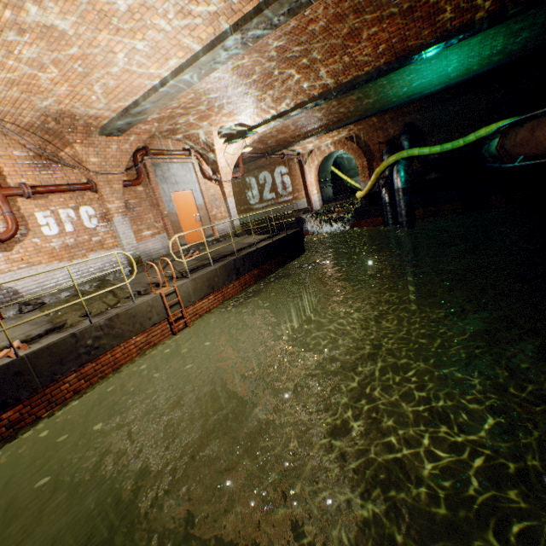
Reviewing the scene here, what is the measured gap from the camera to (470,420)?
24.3 feet

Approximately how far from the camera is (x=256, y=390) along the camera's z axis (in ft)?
31.3

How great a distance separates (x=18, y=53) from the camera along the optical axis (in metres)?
4.45

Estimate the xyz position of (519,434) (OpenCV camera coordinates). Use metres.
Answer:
(5.86, 3.85, 6.50)

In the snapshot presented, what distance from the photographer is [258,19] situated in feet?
14.3

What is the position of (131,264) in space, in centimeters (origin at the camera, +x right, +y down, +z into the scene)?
(-448, -28, 866)

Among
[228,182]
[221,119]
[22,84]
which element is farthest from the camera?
[228,182]

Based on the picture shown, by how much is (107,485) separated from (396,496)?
621 cm

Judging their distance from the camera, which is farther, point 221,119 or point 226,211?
point 226,211

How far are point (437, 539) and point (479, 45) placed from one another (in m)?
13.6

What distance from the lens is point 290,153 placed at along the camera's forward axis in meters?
19.4

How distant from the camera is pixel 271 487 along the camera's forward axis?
22.0ft

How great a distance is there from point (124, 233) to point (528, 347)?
1358 centimetres

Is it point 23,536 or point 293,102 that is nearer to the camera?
point 23,536

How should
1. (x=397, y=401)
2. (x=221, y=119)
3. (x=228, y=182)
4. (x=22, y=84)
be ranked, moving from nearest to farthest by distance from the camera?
(x=22, y=84) < (x=397, y=401) < (x=221, y=119) < (x=228, y=182)

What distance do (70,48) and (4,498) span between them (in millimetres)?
7572

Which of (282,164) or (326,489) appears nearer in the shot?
(326,489)

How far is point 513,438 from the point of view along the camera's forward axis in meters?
6.54

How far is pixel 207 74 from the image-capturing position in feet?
18.4

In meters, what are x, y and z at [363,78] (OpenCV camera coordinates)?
(2.67, -5.70, 8.02)

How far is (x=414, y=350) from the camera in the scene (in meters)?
10.6

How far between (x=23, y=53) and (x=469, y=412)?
12.6m

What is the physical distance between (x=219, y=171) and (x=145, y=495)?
36.7 ft
